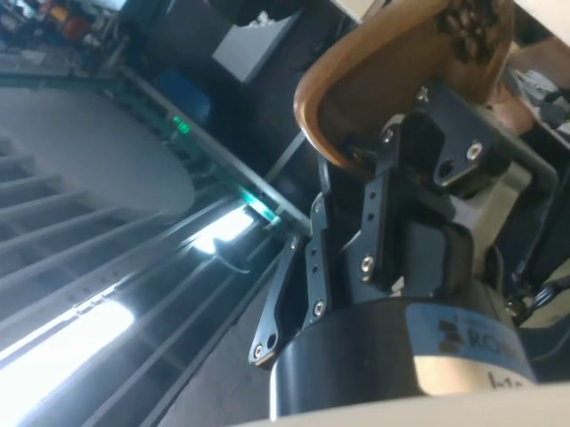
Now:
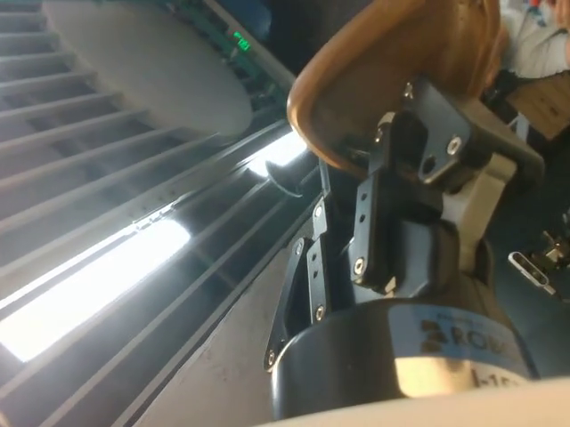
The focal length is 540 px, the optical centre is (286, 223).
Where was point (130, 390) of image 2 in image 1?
out of view
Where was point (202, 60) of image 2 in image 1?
[143, 143]
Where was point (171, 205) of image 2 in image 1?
[114, 287]
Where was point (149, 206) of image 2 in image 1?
[90, 289]
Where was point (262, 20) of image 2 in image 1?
[200, 105]
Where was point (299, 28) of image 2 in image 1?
[238, 111]
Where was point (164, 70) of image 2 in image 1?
[104, 153]
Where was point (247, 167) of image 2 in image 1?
[191, 245]
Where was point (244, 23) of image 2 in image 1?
[184, 107]
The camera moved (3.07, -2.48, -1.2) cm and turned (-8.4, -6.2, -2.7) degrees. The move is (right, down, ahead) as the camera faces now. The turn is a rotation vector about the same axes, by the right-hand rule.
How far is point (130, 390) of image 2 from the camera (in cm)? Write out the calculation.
In image 1: out of view, so can't triangulate
Depth by eye ~ 202.1 cm
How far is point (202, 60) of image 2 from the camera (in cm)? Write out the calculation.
In image 1: (143, 143)
Lens distortion: small
Without the rotation = (143, 143) rotated by (8.4, 6.2, 2.7) degrees = (206, 57)
Disparity in x = 206 - 202 = 4 px, too small to triangulate
Depth by eye ~ 401.6 cm
